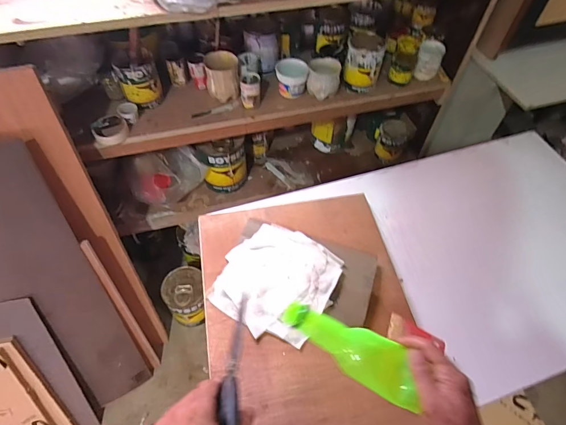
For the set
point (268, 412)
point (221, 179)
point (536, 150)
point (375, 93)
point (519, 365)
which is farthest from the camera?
point (221, 179)

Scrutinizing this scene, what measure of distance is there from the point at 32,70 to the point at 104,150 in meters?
0.27

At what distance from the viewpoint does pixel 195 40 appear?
114.1cm

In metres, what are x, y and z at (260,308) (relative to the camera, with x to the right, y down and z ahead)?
(-0.034, 0.144, 0.544)

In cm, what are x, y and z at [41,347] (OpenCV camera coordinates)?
(-67.0, 37.6, 100.8)

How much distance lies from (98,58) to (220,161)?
1.419ft

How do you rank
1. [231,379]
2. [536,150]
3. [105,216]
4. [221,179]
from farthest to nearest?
[221,179] → [105,216] → [536,150] → [231,379]

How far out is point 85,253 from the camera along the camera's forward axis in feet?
3.13

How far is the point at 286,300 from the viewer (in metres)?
0.55

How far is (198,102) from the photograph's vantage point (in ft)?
3.45

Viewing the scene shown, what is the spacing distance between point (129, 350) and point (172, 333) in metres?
0.20

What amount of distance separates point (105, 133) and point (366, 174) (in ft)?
2.25

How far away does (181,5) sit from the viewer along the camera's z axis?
707mm

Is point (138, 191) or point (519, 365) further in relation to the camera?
point (138, 191)

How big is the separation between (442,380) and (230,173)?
0.96 metres

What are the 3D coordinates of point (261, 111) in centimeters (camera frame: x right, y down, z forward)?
(-6.1, -29.1, 104.4)

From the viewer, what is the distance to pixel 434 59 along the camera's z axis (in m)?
1.09

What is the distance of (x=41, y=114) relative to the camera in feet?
2.55

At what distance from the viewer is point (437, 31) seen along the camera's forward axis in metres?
1.14

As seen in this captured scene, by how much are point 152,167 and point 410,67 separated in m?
0.85

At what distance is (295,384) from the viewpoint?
1.617ft

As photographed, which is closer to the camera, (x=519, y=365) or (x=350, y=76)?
(x=519, y=365)

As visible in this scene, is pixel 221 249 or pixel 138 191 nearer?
pixel 221 249
